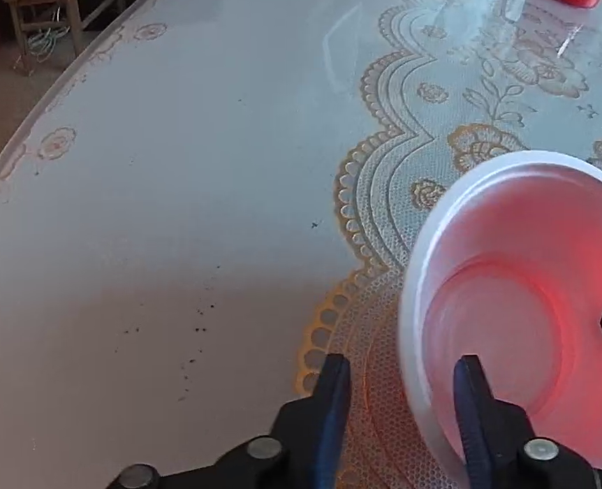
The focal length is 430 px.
### So how much further back is the surface at 530,19 than the surface at 360,42, then?
6.5cm

### So how much further back is the surface at 157,94 than the surface at 332,337, then?
7.6cm

### So how much further back is the surface at 149,279 than the surface at 598,192, then?
5.0cm

